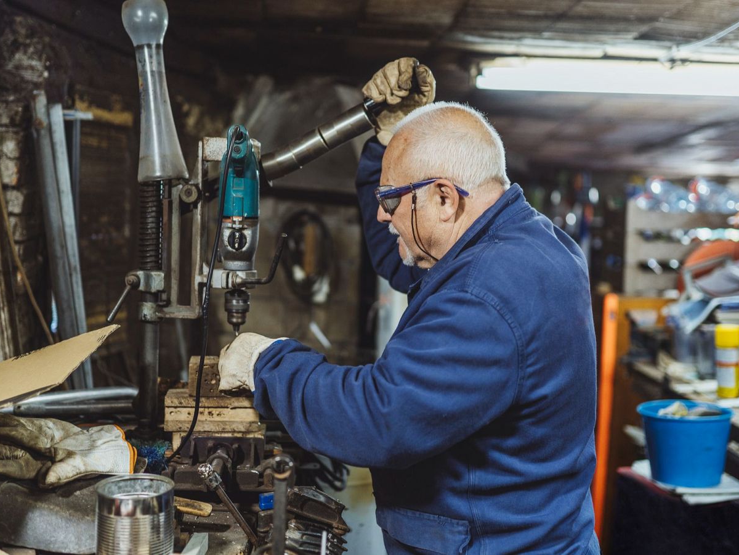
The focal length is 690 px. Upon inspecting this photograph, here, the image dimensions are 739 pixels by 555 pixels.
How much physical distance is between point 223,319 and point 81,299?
1.95 meters

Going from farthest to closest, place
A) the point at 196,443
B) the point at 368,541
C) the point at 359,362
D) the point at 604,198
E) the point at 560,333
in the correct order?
the point at 604,198
the point at 359,362
the point at 368,541
the point at 196,443
the point at 560,333

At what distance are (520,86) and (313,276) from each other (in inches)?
76.7

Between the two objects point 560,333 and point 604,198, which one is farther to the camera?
point 604,198

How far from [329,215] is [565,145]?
3.85 m

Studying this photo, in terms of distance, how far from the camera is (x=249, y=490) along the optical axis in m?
1.59

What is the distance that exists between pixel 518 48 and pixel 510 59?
5.9 inches

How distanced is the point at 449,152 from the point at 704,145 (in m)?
7.02

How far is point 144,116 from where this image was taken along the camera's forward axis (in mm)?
1788

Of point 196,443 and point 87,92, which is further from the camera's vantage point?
point 87,92

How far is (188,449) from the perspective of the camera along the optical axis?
5.41ft

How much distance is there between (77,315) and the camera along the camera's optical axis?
2868mm

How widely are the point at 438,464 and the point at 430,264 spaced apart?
500 millimetres

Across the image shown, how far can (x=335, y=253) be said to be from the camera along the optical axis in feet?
17.0

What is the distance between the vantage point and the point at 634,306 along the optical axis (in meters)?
4.86

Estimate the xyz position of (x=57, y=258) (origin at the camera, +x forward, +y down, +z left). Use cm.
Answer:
(283, -8, 130)

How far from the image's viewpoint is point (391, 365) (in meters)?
1.31

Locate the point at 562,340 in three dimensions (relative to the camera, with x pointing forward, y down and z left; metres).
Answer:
(1.39, 0.13, -0.38)

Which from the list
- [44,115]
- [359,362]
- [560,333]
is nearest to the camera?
[560,333]

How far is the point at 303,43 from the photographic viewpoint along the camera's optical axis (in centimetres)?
409

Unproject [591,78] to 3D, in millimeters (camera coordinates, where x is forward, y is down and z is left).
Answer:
(4119, -1174, -1311)

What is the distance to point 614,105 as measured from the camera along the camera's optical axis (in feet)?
17.6
